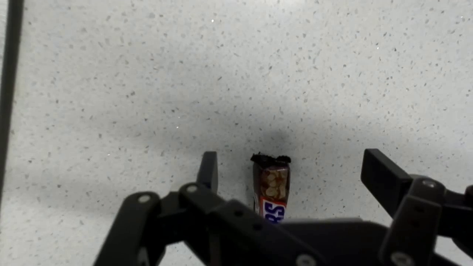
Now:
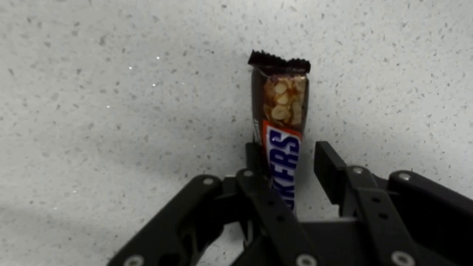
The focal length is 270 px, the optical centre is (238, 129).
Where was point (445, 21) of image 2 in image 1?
[387, 110]
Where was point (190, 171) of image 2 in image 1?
hidden
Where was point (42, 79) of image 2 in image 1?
[127, 180]
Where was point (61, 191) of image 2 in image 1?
hidden
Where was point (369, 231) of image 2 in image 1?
on the gripper
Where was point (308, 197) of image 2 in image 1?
hidden
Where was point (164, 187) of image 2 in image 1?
hidden
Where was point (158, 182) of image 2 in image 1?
hidden
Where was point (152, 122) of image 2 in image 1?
hidden
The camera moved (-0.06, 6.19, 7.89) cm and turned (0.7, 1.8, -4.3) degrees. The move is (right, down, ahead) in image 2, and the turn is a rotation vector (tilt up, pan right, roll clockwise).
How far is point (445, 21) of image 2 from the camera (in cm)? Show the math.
In image 1: (387, 110)
Lens distortion: small
Corrected for the turn = (387, 110) rotated by (-0.7, -1.8, 4.3) degrees = (377, 124)
Disparity in y = 124 − 21 = 103 px
Pixels from centre = 124 − 129 = -5 px
Depth = (focal length × move down − pixels from centre × move ahead) / disparity = (270 × 6.19 − (-5) × 7.89) / 103 = (1671.3 − (-39.45)) / 103 = 1710.75 / 103 = 16.6 cm
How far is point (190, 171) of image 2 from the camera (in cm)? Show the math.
In image 1: hidden, so can't triangulate
Estimated depth ≈ 17.0 cm
